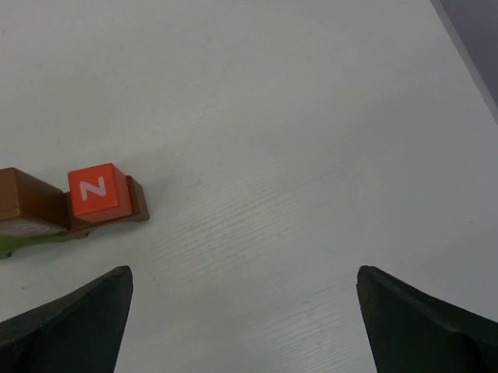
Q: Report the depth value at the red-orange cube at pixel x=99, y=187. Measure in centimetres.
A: 23.0
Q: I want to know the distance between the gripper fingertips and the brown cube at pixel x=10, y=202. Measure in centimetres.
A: 14.0
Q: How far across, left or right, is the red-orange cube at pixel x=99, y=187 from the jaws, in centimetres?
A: left: 9.1
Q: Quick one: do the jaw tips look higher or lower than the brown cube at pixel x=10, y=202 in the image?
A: lower
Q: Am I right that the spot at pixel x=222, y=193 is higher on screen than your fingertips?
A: yes
